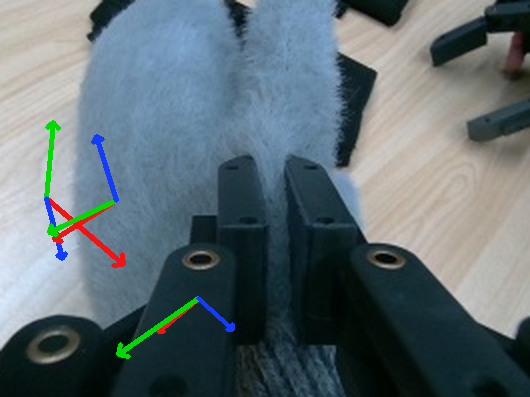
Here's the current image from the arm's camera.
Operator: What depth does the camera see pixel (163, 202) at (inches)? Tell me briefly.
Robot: About 5.5 inches from the camera.
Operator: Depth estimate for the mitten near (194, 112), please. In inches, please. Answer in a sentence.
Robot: The mitten near (194, 112) sits about 5.9 inches away.
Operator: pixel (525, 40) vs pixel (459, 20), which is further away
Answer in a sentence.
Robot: Pixel (459, 20) is farther.
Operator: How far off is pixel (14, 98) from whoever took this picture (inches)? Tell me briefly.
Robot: Estimated at 9.4 inches.
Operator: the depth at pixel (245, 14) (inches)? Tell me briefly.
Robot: Close to 12.1 inches.
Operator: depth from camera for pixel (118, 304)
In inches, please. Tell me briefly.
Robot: Approximately 5.4 inches.
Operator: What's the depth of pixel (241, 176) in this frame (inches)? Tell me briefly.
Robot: Depth: 4.3 inches.
